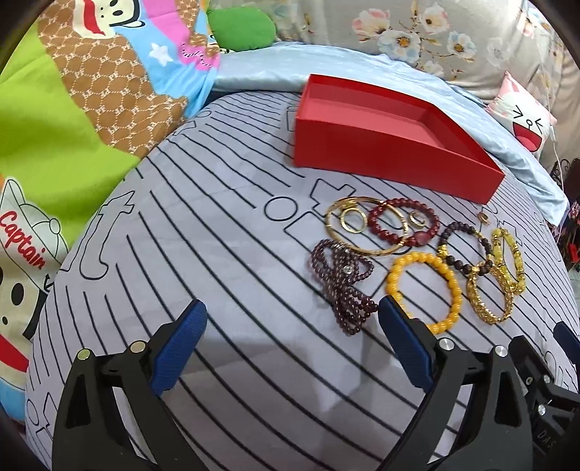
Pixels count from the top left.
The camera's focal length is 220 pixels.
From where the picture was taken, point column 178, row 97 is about 0.285 m away.
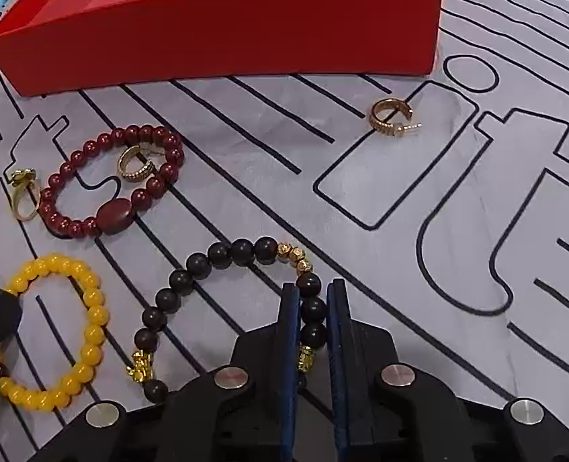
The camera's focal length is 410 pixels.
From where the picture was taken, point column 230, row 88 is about 0.181 m away.
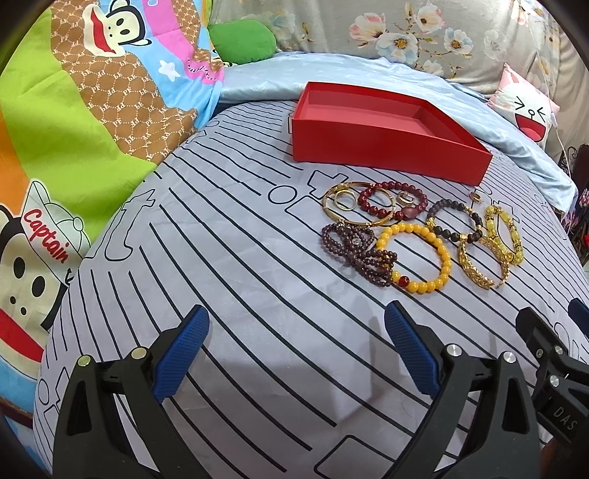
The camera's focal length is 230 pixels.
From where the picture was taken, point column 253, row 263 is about 0.151 m away.
